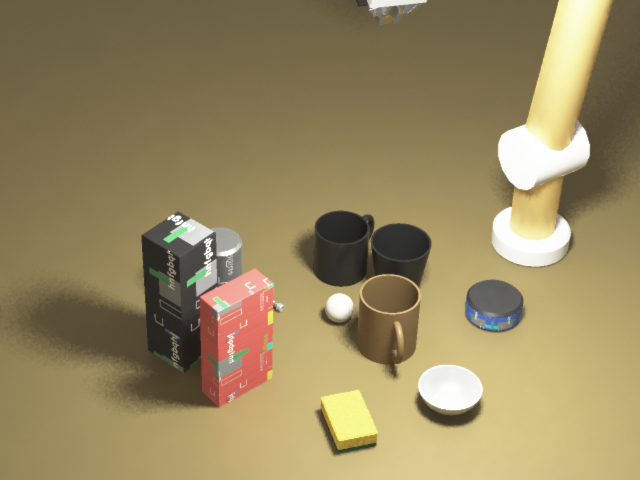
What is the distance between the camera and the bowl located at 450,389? 2.10 m
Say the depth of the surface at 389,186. 2.48 m
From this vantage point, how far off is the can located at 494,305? 2.20 m
